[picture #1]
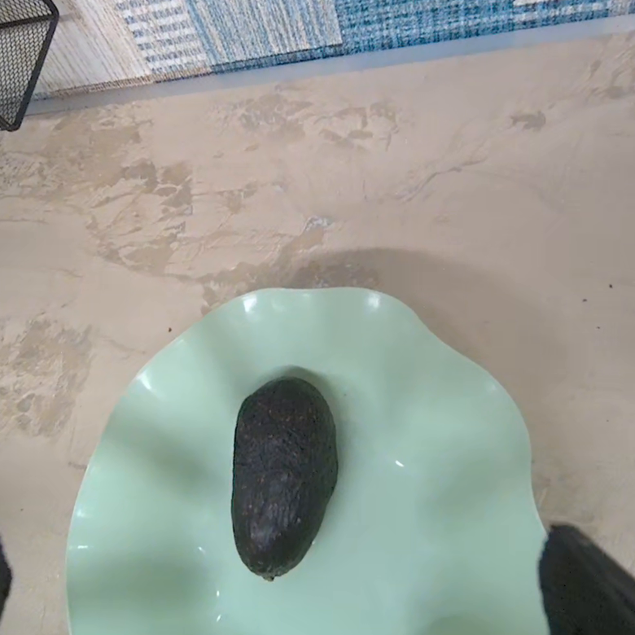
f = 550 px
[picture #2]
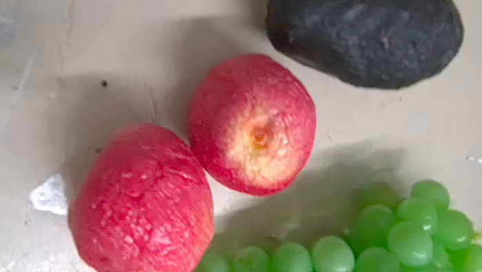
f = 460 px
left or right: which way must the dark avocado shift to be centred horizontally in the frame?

Left.

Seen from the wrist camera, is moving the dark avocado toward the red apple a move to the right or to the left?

Left.

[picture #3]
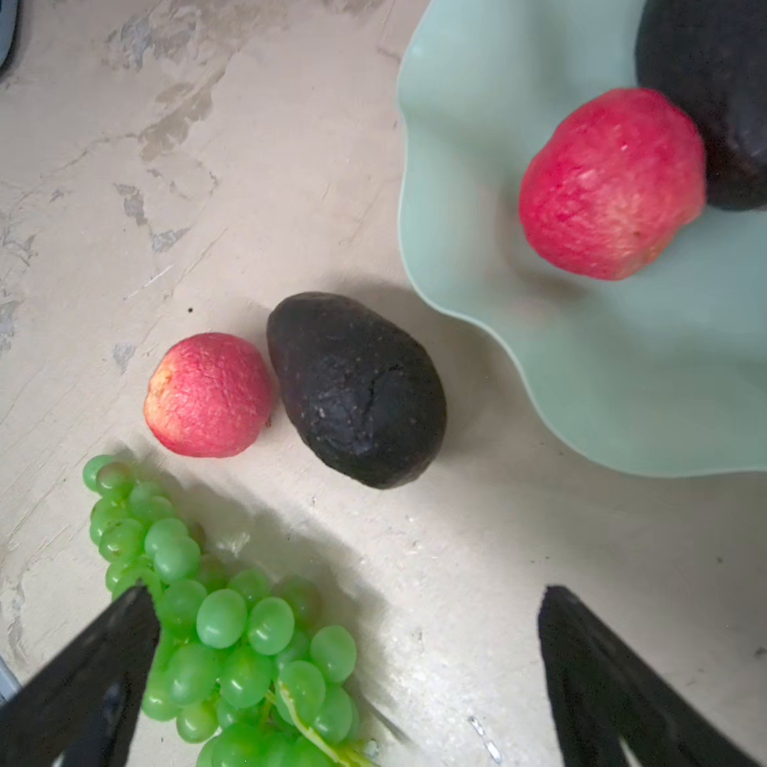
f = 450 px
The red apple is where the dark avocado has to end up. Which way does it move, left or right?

Right.

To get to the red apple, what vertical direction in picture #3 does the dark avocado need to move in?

Up.

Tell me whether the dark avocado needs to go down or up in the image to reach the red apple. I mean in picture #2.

Down.

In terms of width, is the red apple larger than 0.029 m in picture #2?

Yes.

